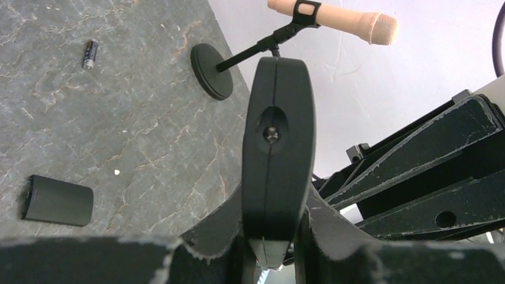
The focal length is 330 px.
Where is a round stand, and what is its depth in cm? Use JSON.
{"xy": [216, 82], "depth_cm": 61.7}
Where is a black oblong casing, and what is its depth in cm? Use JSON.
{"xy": [58, 203], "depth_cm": 28.8}
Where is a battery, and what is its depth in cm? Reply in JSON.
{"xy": [92, 45], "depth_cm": 37.8}
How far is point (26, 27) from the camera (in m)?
0.321
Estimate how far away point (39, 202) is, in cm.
27.3
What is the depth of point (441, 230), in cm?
16.0
